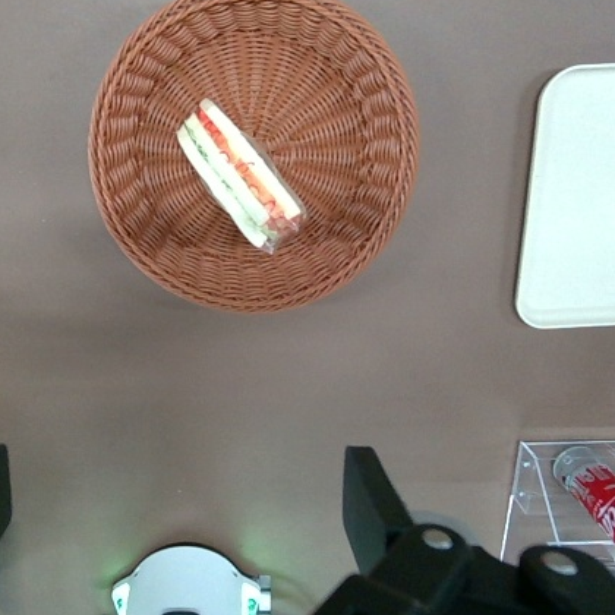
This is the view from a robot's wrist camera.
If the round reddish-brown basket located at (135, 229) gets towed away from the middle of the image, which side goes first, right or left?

left

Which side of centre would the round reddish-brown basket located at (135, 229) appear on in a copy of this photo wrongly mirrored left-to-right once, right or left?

right

